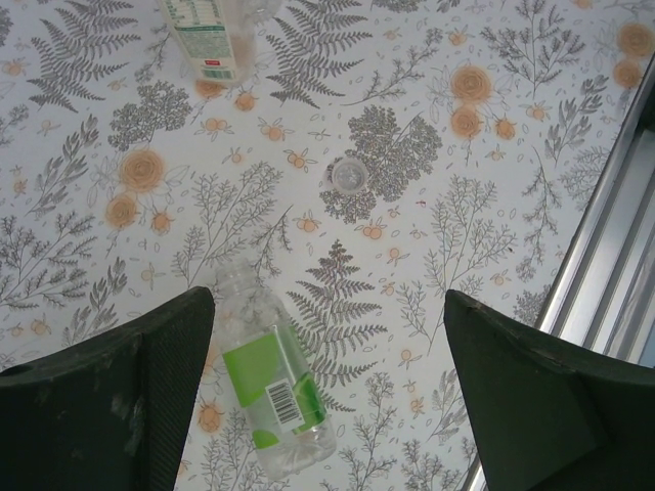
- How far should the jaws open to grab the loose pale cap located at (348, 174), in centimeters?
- Approximately 3.4 centimeters
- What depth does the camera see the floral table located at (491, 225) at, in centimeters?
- Approximately 36.6 centimeters
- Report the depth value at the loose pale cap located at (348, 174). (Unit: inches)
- Approximately 14.7 inches
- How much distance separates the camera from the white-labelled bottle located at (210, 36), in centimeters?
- Approximately 31.6 centimeters
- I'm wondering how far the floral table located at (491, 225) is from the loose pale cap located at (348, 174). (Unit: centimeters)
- Approximately 14.0 centimeters
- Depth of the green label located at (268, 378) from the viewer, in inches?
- Approximately 11.1 inches
